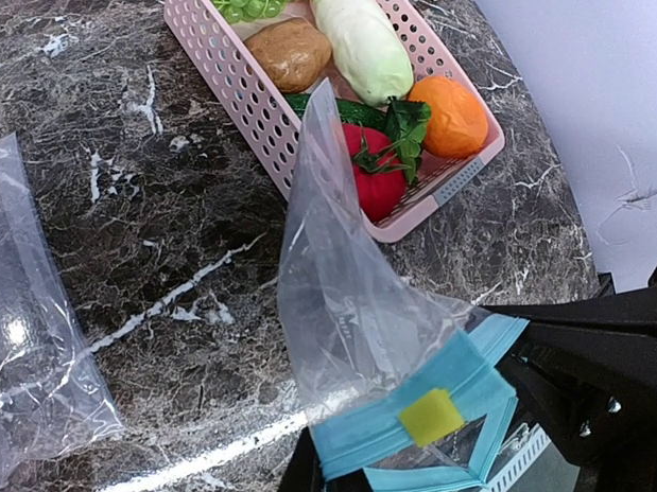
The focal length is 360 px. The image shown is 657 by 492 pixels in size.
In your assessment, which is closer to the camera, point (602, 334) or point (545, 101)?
point (602, 334)

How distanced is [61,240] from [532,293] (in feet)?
1.641

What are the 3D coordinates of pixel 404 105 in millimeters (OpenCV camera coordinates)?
(64, -116, 281)

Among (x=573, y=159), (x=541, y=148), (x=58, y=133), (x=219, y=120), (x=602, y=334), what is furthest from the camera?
(x=573, y=159)

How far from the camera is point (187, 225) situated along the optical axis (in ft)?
0.816

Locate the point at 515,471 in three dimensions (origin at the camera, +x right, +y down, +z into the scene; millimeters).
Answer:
(229, 271, 343)

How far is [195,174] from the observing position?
0.851ft

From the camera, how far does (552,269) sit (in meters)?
0.456

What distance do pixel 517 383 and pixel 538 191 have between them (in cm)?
45.7

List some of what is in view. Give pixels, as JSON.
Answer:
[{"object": "zipper", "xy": [410, 431]}]

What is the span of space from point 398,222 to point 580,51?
2.027ft

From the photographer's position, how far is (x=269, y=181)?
0.937ft

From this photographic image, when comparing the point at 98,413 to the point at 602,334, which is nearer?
the point at 602,334

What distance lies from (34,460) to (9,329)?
3.64 inches

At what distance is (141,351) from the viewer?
0.215m

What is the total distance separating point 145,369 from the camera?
21.3 cm

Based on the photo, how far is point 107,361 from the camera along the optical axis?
0.203 meters

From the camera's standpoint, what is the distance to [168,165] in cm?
25.1
